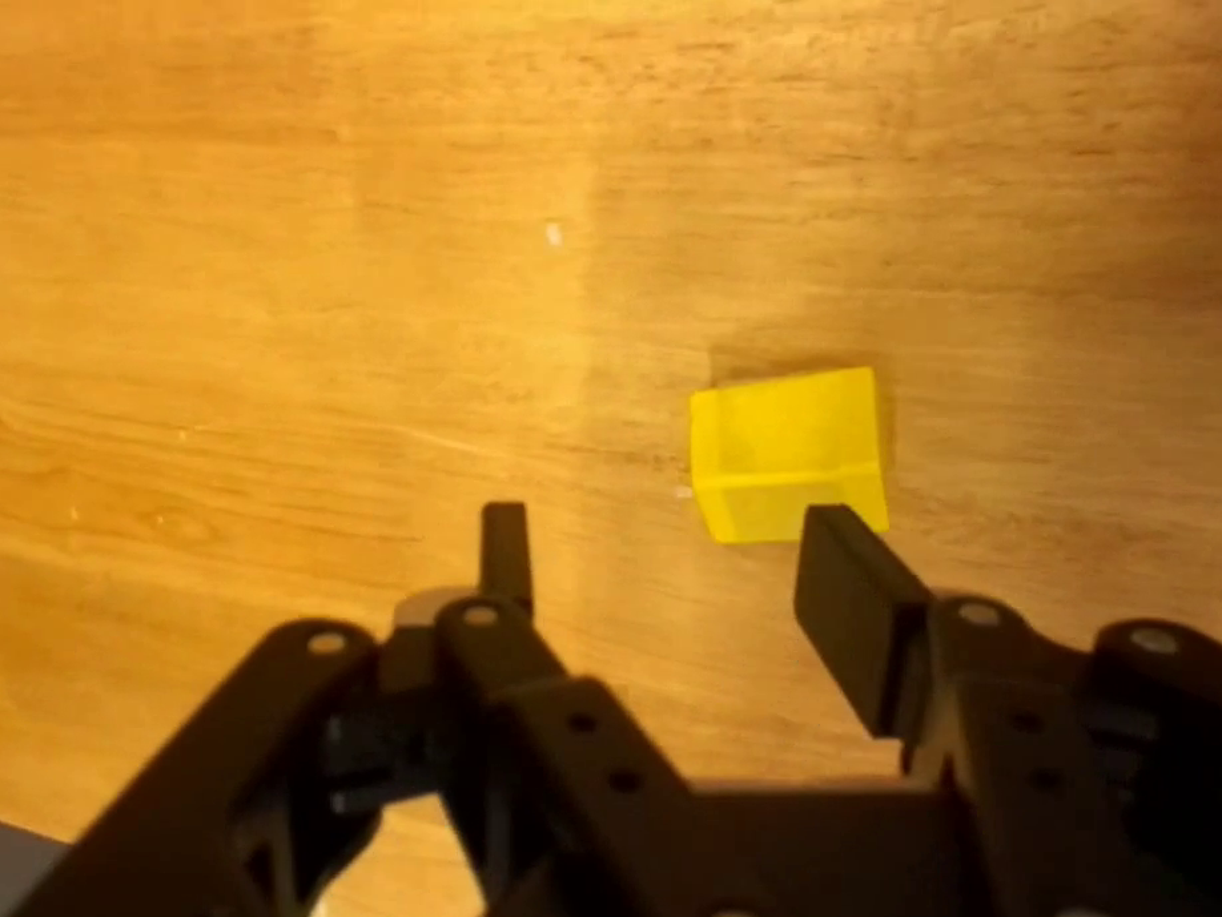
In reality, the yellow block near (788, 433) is 4.5 centimetres wide.
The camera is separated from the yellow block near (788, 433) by 22.5 centimetres.
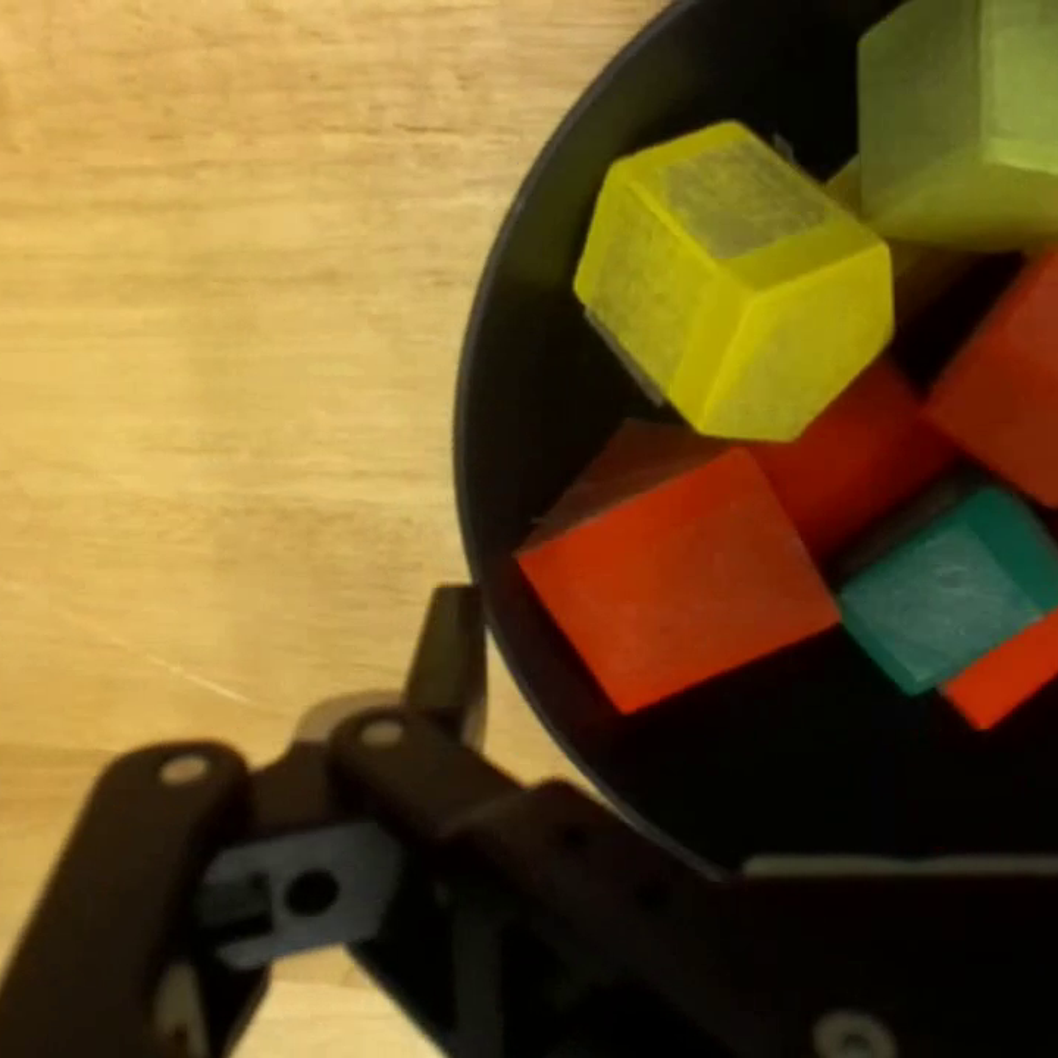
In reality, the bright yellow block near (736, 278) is 5.2 centimetres wide.
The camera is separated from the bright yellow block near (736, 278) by 15.6 centimetres.
